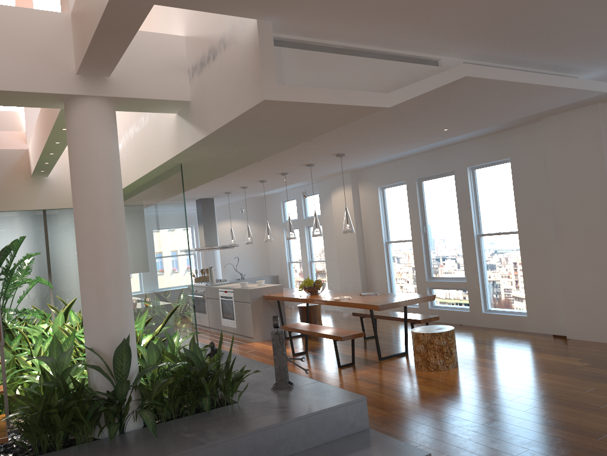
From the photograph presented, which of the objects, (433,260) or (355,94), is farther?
(433,260)

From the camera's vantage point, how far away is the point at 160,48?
3719mm

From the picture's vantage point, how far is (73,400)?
10.9 feet

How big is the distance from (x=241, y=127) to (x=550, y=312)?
16.8ft

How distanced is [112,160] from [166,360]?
4.94 ft

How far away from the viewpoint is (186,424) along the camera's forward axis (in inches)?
135

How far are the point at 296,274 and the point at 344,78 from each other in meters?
9.28

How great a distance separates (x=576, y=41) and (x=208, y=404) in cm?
362

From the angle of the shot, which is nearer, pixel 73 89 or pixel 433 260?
pixel 73 89

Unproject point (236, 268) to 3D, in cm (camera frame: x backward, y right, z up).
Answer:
(-1282, -163, -99)

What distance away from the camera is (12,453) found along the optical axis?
10.8ft

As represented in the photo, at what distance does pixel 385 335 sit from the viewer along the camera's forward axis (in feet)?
25.3

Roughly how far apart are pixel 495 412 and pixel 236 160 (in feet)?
9.85

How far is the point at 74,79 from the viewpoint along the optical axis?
3.41m

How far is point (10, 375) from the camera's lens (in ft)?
13.4

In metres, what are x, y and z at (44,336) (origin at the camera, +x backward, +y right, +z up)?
(-5.15, -2.54, -1.06)

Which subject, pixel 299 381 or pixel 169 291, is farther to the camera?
pixel 169 291

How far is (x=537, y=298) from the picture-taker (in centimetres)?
686

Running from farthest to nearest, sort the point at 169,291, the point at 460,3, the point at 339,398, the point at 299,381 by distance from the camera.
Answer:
1. the point at 169,291
2. the point at 299,381
3. the point at 339,398
4. the point at 460,3

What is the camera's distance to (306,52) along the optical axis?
10.4 feet

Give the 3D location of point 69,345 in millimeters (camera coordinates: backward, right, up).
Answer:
(-3631, -1615, -809)

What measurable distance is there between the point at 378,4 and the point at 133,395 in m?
2.85

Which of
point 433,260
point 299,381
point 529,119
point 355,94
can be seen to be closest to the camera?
point 355,94
